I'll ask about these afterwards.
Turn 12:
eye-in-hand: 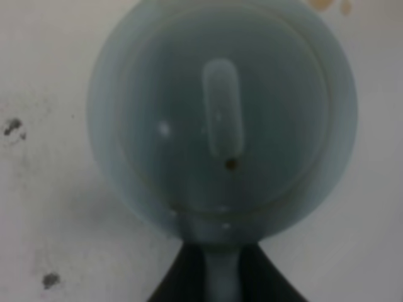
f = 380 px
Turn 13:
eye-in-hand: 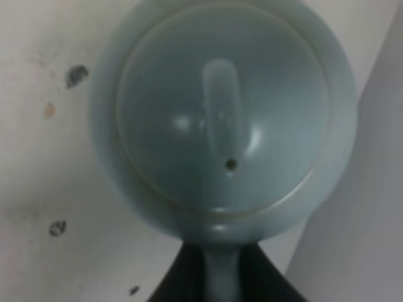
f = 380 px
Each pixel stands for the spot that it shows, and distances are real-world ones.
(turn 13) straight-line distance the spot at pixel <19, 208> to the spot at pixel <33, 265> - 1.6 inches
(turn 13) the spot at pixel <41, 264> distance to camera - 8.3 inches
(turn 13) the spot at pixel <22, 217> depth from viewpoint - 7.5 inches
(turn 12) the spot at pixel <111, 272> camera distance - 8.8 inches
